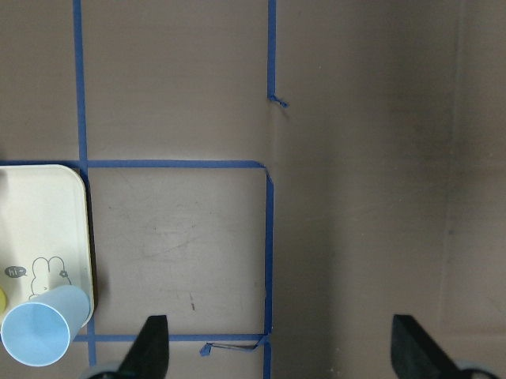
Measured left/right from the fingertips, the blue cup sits 11.1 inches to the left.
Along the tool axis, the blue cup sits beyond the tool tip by 11.1 inches.
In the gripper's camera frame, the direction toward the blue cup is down.
